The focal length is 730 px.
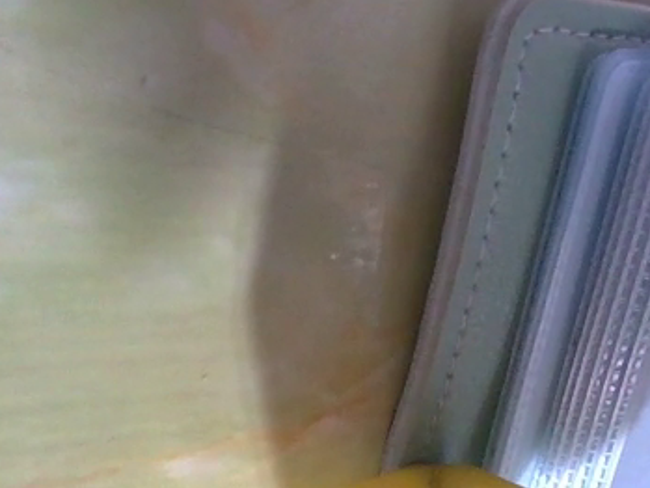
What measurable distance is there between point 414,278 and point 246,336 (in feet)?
0.065

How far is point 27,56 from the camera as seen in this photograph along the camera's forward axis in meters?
0.054

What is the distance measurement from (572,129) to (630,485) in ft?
0.172

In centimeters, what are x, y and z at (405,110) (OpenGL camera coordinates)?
(0.8, 1.3, -7.2)

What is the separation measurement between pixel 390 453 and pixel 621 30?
0.187 ft

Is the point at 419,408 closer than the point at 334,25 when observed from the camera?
No

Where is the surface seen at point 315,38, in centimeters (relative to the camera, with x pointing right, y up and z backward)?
(-0.1, 1.8, -6.4)

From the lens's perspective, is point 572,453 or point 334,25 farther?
point 572,453

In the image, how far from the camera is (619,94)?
0.075 meters

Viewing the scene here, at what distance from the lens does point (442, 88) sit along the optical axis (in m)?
0.073

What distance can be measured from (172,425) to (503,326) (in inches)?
1.52

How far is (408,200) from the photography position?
0.077 meters

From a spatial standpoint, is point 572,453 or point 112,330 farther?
point 572,453

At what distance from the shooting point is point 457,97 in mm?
74

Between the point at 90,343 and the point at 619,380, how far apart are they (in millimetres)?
60

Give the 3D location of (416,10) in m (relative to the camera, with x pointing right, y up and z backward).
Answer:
(0.009, 0.022, -0.068)

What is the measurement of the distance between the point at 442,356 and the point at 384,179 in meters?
0.023

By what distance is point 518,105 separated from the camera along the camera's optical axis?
0.074 meters

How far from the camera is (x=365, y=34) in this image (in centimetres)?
6.6

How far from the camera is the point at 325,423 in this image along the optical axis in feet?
0.275

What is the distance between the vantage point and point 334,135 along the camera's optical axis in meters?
0.069
